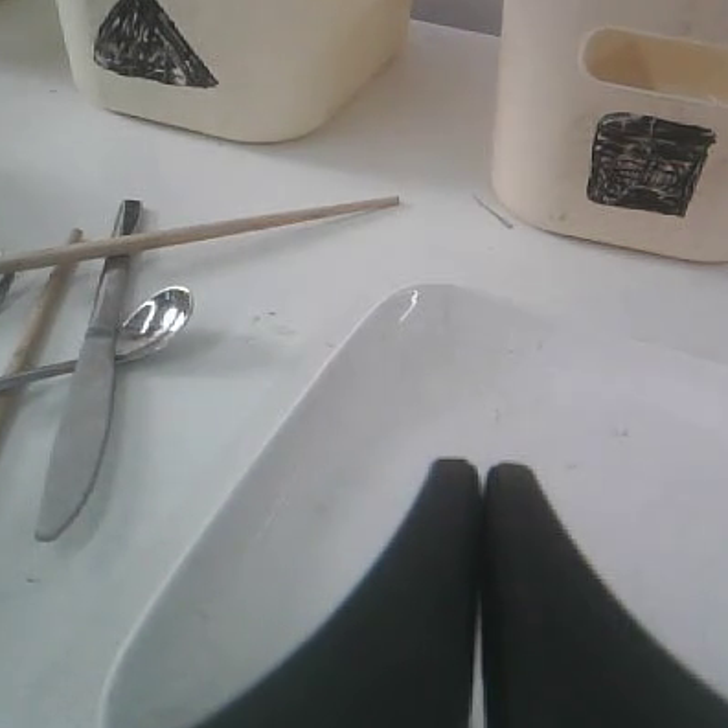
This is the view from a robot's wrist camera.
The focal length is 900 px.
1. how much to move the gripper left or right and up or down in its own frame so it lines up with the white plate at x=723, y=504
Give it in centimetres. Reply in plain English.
Aligning the claw with the white plate at x=723, y=504 in the tool frame takes 9.1 cm to the right and 12.4 cm down.
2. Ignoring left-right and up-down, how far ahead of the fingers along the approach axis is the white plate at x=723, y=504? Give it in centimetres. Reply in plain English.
Along the tool axis, the white plate at x=723, y=504 sits beyond the tool tip by 18.8 cm.
